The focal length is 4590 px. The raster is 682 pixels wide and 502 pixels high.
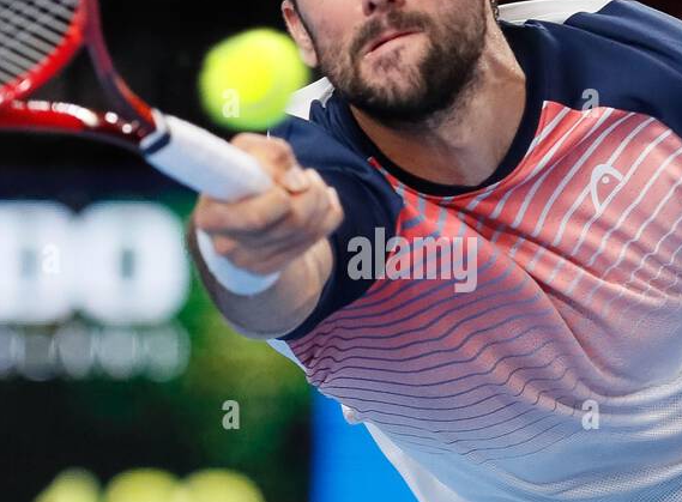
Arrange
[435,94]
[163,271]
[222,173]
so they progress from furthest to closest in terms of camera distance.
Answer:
[163,271]
[435,94]
[222,173]

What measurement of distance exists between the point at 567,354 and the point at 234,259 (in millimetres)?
1284

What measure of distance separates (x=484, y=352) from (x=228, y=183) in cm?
149

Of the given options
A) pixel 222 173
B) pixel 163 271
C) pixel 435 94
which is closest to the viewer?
pixel 222 173

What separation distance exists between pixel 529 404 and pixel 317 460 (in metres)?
4.89

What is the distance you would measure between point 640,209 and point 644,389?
0.33m

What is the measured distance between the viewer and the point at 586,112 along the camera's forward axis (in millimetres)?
7366

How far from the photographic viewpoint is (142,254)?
12042 millimetres

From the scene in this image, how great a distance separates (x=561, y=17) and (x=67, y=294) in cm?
457

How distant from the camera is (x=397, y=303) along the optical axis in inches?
282

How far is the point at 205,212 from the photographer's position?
6.02 meters

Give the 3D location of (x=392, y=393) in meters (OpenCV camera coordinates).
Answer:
(0.08, 0.23, 7.40)

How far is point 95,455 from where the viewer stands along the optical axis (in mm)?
12232

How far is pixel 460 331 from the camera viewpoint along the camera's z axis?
729cm

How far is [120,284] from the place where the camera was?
12026 mm

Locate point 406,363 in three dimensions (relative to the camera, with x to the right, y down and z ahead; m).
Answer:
(0.11, 0.18, 7.34)

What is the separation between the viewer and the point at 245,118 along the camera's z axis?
1220 cm

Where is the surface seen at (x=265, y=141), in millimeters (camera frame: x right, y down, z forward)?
(-101, -146, 6150)

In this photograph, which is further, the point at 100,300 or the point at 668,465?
the point at 100,300

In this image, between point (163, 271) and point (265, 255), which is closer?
point (265, 255)

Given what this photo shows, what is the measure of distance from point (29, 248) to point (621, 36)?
4.73m

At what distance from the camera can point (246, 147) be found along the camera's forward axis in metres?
6.11
